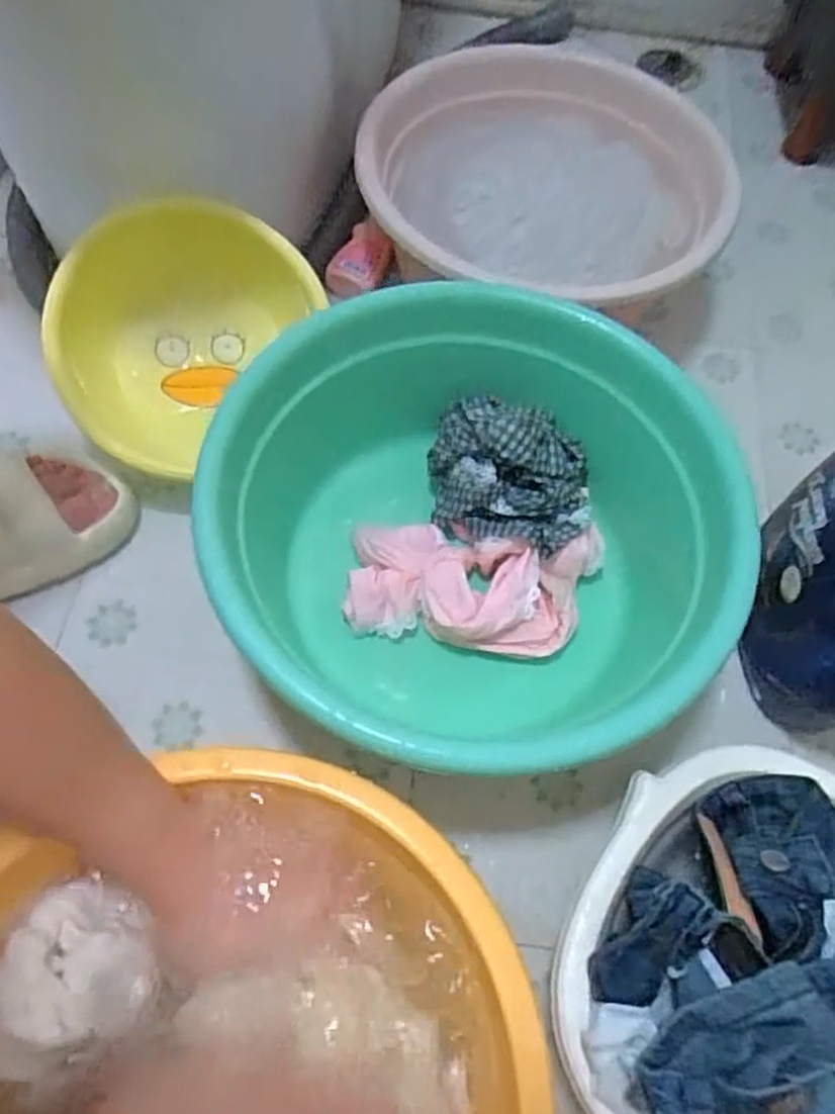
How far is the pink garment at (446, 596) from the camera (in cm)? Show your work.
Edges: (350, 571), (597, 571)
Physical span ~ 20.2 cm
Apparent span = 597 - 350 = 247 px
Focal length ~ 750 px
Depth = focal length * physical span / apparent span = 750 * 20.2 / 247 = 61.3 cm
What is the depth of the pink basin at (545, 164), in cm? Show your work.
Edges: (356, 142), (739, 207)
Physical span ~ 38.0 cm
Apparent span = sqrt((739 - 356)**2 + (207 - 142)**2) = 388 px
Depth = focal length * physical span / apparent span = 750 * 38.0 / 388 = 73.5 cm
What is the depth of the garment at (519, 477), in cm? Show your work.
Edges: (427, 473), (587, 473)
Physical span ~ 13.3 cm
Apparent span = 587 - 427 = 160 px
Depth = focal length * physical span / apparent span = 750 * 13.3 / 160 = 62.3 cm
